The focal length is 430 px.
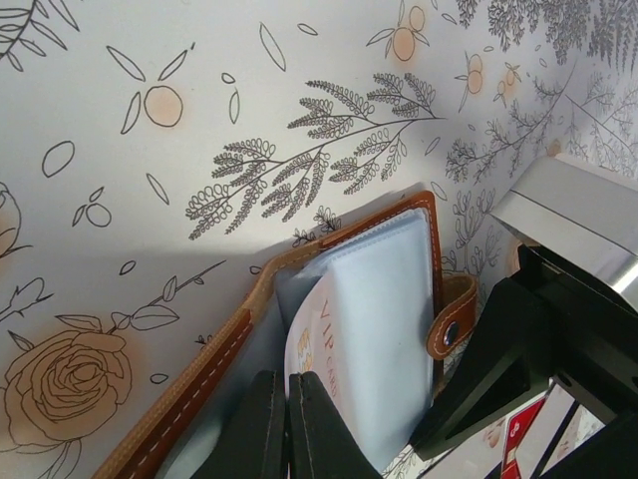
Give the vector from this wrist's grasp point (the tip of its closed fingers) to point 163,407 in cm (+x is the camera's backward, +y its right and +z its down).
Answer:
(-0.6, -3.0, 0.6)

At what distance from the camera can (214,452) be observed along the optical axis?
59 millimetres

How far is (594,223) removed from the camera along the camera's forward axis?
4.71 inches

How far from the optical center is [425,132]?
0.533 ft

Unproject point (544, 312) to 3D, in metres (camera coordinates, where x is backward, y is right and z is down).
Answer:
(-0.175, 0.087, 0.028)

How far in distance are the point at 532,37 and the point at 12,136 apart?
0.216 meters

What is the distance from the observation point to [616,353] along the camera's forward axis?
0.155m

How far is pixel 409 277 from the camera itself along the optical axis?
158 millimetres

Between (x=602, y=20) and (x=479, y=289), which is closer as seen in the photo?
(x=479, y=289)

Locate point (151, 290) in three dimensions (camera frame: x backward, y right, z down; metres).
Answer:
(-0.100, -0.040, 0.012)

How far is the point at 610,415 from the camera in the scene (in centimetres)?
18.7

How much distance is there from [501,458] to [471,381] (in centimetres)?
12.4

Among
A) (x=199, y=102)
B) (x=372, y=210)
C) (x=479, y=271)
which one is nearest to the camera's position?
(x=199, y=102)

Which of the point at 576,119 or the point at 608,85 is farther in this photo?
the point at 608,85

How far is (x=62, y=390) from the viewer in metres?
0.089

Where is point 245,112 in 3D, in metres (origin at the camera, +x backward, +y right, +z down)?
(-0.109, -0.019, -0.033)

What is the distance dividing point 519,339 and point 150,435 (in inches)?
5.47

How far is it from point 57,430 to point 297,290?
0.216 ft

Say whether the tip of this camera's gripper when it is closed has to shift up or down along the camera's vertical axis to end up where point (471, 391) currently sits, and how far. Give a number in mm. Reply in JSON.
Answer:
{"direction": "down", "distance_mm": 25}

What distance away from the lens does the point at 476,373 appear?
0.175 m

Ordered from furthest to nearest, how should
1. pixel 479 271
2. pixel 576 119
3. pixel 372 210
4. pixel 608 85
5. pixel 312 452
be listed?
1. pixel 608 85
2. pixel 576 119
3. pixel 479 271
4. pixel 372 210
5. pixel 312 452

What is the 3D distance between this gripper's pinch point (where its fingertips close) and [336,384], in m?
0.047

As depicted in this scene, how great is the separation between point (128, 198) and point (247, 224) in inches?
1.30

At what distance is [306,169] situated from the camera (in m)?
0.126

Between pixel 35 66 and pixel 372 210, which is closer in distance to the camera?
pixel 35 66

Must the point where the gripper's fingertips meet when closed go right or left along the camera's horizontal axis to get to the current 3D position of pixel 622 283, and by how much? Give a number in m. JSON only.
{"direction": "right", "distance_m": 0.083}

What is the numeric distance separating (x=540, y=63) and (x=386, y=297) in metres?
0.149
